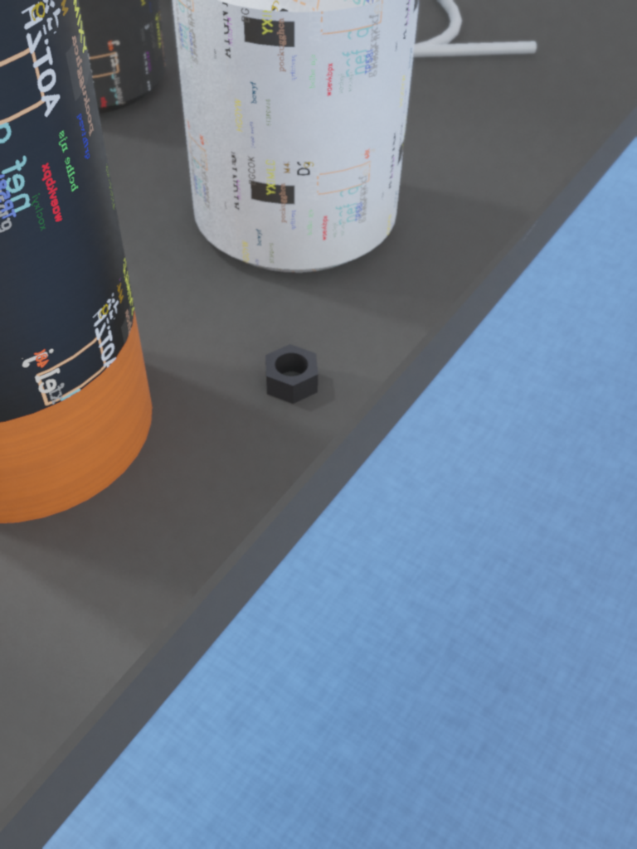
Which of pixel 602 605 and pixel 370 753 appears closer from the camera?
pixel 370 753

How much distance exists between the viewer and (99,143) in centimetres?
19.0

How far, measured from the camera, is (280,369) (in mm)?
272

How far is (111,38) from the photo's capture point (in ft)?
1.16

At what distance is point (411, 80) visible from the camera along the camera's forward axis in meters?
0.41

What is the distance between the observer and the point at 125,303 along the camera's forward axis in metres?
0.22

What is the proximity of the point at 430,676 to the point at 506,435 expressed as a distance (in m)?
0.37

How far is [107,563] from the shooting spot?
0.742ft

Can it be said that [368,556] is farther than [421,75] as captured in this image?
Yes

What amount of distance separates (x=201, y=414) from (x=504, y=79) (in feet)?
0.83

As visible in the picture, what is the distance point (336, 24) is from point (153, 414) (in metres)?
0.12

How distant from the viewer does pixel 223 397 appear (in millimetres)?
267

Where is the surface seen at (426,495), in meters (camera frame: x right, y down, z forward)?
(0.137, 0.090, 1.080)

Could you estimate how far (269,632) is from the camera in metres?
0.95

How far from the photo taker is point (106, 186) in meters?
0.20

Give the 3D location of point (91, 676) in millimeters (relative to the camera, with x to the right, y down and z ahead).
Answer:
(-55, 61, 205)

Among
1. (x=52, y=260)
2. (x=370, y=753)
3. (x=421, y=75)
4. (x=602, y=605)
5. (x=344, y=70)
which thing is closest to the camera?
(x=52, y=260)

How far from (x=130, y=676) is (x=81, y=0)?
0.27 m

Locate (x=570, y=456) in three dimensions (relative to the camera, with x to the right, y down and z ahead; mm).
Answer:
(334, 42, 1128)

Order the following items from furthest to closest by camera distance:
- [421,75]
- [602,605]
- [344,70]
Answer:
1. [602,605]
2. [421,75]
3. [344,70]

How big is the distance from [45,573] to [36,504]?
1.9 centimetres

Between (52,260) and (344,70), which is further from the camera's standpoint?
(344,70)

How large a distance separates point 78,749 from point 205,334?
13.9 cm
